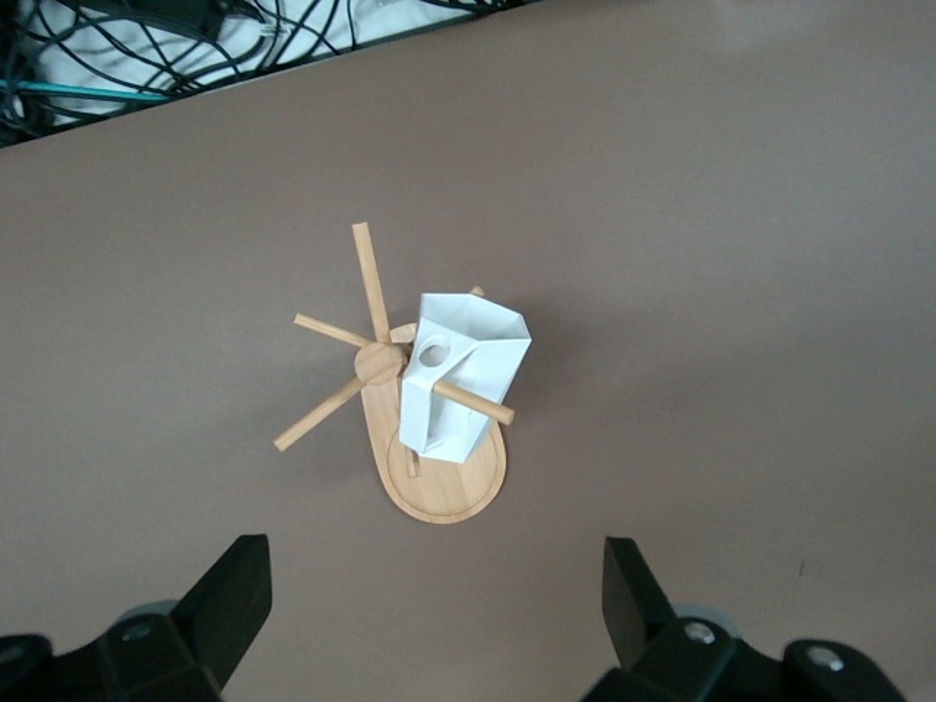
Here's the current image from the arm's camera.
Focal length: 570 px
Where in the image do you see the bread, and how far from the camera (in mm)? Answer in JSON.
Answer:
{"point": null, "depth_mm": null}
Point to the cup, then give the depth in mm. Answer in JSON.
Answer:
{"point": [465, 385], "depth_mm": 369}
